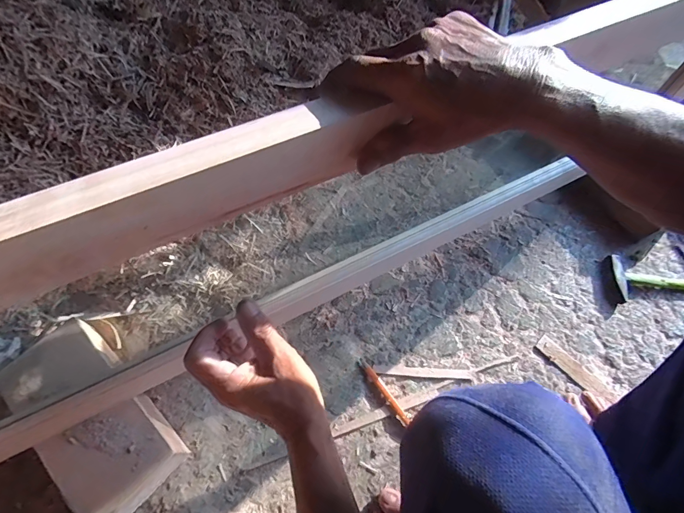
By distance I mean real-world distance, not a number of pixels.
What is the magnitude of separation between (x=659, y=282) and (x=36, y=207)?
2.940ft

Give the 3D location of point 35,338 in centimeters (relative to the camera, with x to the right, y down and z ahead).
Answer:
(-47.5, 12.7, 56.9)

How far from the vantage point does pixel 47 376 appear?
507 millimetres

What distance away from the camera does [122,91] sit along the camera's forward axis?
1.991 ft

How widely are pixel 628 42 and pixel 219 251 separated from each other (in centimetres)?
59.0

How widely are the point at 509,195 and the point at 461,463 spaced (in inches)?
20.36

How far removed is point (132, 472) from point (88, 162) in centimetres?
47.4

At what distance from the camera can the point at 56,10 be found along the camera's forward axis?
21.94 inches

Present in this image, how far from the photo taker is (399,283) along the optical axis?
0.665 m

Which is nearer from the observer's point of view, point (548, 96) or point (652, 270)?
point (548, 96)

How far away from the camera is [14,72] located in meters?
0.538

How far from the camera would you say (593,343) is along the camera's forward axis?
625 mm

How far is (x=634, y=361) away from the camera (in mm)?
612

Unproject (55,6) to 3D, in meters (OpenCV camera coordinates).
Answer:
(-0.438, -0.382, 0.561)

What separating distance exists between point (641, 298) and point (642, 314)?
0.031 metres

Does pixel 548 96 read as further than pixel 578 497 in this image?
Yes

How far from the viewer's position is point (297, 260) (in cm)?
67.2

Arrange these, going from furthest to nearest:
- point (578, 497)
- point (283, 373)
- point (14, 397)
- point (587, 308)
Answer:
point (587, 308)
point (14, 397)
point (283, 373)
point (578, 497)

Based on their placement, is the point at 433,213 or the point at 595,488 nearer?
the point at 595,488

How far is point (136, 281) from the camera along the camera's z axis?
587 millimetres

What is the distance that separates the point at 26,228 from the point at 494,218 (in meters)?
0.724

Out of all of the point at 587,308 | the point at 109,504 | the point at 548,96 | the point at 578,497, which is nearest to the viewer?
the point at 578,497

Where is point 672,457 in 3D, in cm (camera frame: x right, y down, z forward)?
(34.2, 20.9, 37.9)
